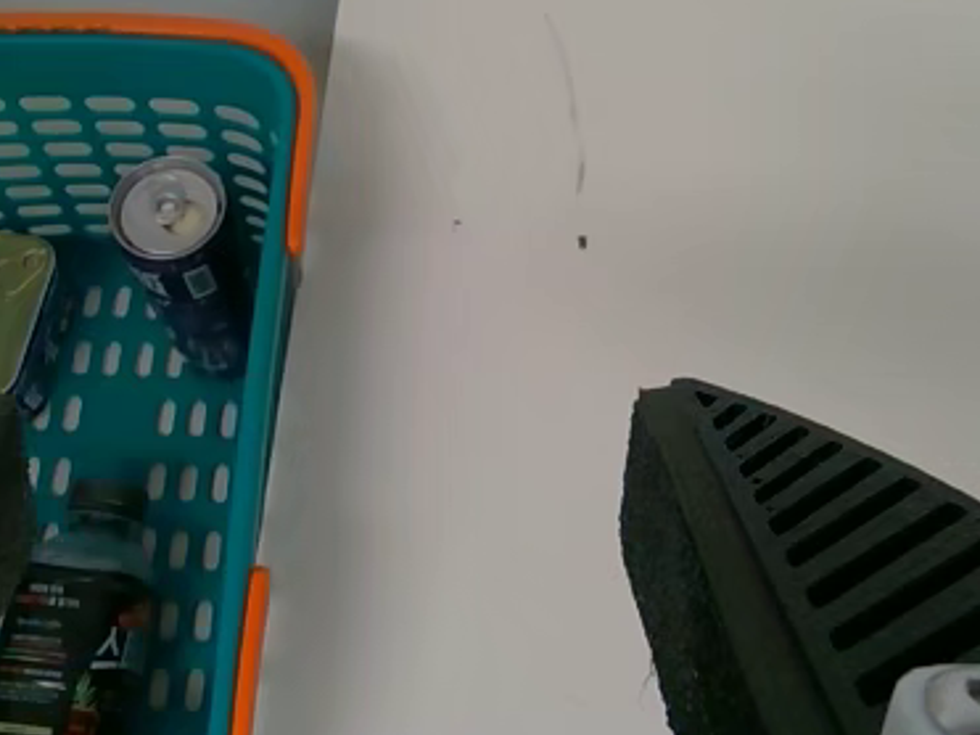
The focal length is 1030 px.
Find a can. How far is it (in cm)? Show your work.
Pixel: (170, 231)
Opposite edges: (139, 280), (237, 258)
Apparent span = √((237 − 139)² + (280 − 258)²) = 100 px
Actual span ≈ 4.6 cm
Distance = focal length × actual span ÷ apparent span = 1030 × 4.6 ÷ 100 = 47.4 cm
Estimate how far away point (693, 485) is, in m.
0.101
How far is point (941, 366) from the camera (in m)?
0.439
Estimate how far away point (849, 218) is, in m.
0.468
